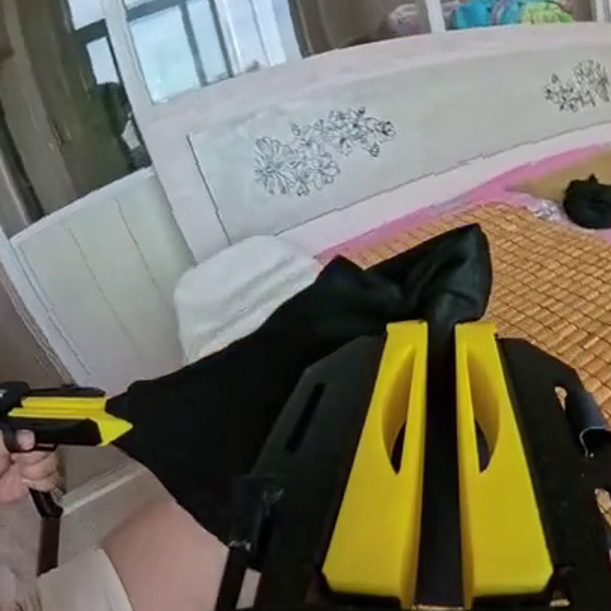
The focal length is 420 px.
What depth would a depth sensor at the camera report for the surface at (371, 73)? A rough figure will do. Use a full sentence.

Measured from the camera, the surface at (371, 73) is 4 feet away.

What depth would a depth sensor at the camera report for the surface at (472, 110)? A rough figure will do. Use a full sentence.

Measured from the camera, the surface at (472, 110) is 4 feet away.

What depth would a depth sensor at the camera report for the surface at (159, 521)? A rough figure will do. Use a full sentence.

Measured from the camera, the surface at (159, 521) is 2 feet away.

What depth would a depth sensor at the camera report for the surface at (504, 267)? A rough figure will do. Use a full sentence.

Measured from the camera, the surface at (504, 267) is 3 feet away.

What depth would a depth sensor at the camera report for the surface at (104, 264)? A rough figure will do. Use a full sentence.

Measured from the camera, the surface at (104, 264) is 5 feet away.

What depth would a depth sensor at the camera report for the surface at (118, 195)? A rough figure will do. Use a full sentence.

Measured from the camera, the surface at (118, 195) is 4 feet away.

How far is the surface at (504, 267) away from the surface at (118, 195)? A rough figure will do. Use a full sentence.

The 3D distance between the surface at (504, 267) and the surface at (118, 195) comes to 4 feet.

